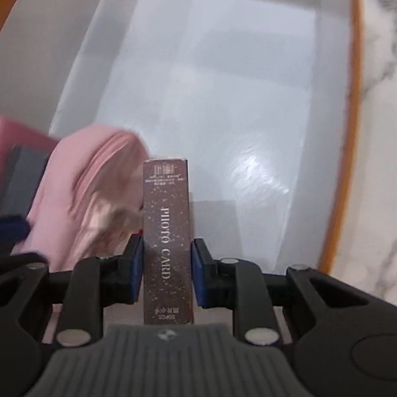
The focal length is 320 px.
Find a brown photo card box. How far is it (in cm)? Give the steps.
Position in the image: (166, 236)
Opposite edges: (144, 241), (191, 241)
Apparent span = 191 - 144 = 47 px
Actual span ≈ 2.0 cm
Depth = focal length · actual span / apparent span = 320 · 2.0 / 47 = 13.6 cm
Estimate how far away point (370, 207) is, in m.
0.233
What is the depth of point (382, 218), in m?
0.228
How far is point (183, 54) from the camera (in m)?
0.285
